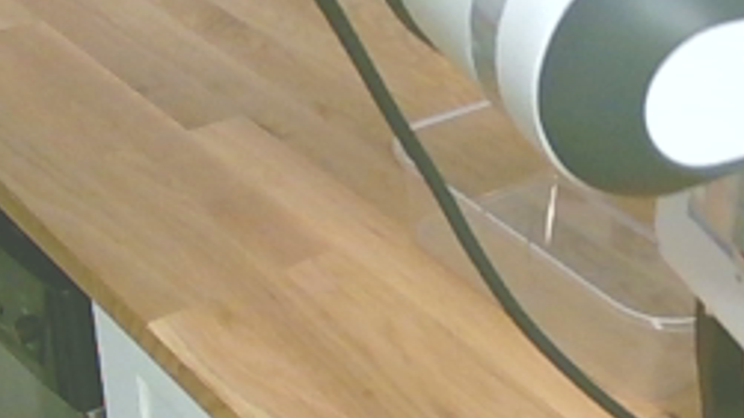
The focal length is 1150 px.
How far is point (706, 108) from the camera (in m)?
0.332
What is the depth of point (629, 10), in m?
0.317
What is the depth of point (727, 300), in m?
0.518
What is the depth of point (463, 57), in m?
0.389
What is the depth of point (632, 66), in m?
0.321
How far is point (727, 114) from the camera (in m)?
0.336
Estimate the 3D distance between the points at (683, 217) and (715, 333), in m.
0.059
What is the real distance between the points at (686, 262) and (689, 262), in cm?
0.3
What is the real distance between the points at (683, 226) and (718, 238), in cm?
3.1
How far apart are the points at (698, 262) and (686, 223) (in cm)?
1.9
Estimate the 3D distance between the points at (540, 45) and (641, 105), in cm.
3.5
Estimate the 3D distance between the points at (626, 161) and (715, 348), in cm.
23.8
